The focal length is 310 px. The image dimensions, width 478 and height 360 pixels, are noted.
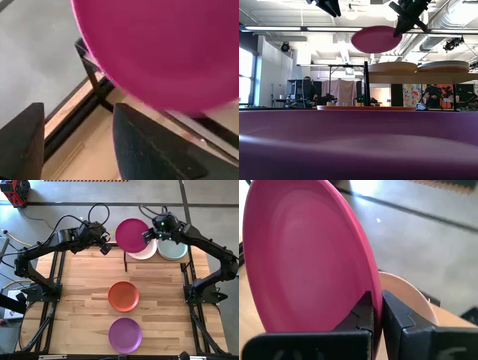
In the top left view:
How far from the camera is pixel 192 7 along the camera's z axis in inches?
9.70

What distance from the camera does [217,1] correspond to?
253mm

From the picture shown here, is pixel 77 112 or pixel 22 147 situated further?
pixel 77 112

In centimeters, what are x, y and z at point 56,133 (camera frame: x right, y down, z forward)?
(-9.9, 6.7, 48.2)

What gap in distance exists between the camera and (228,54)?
0.256 m

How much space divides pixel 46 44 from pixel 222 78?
5.116ft

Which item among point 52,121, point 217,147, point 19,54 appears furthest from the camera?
point 19,54

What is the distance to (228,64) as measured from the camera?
0.254 metres

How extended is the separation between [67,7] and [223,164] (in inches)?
73.55

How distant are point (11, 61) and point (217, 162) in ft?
5.683

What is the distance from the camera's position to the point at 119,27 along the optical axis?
22.5cm

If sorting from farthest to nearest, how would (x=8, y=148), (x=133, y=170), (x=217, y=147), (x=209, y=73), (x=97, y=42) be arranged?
1. (x=217, y=147)
2. (x=209, y=73)
3. (x=97, y=42)
4. (x=133, y=170)
5. (x=8, y=148)

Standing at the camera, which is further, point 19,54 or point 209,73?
point 19,54

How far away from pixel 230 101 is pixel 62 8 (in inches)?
67.89

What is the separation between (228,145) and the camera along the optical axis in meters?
0.293

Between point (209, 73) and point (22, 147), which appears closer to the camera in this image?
point (22, 147)

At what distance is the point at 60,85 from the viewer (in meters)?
1.569

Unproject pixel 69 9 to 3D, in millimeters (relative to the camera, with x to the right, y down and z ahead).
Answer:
(-300, -486, 1831)

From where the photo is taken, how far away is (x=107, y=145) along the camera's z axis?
48.3cm

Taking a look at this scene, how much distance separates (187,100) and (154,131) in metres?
0.158

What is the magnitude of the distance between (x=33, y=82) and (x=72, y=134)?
1.171m

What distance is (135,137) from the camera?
0.087m

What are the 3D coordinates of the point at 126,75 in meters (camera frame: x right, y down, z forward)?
(0.004, -0.010, 0.224)
